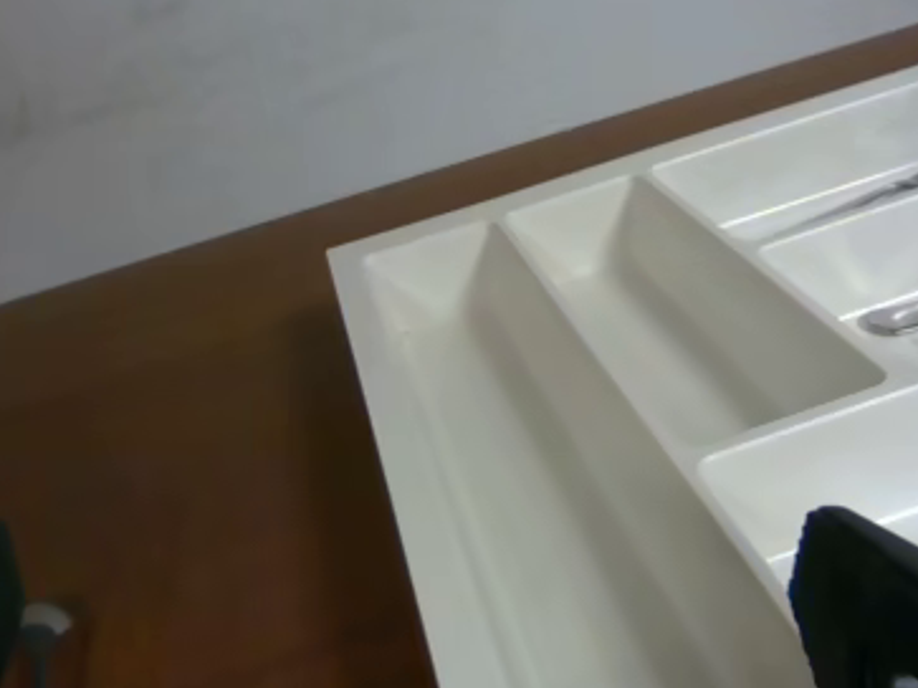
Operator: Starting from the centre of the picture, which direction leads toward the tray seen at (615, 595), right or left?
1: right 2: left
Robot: 1
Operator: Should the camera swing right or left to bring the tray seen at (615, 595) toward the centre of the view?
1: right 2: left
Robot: 1
